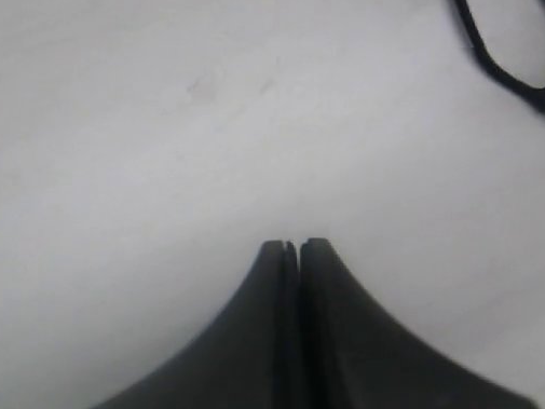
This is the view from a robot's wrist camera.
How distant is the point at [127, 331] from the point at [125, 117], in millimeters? approx 112 millimeters
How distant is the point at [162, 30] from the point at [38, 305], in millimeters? approx 156 millimeters
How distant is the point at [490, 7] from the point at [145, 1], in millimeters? approx 202 millimeters
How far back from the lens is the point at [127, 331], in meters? Roughly 0.283 meters.
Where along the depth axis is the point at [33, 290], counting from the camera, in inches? 11.0 inches or so.
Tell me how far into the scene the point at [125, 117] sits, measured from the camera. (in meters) Maybe 0.285 meters.
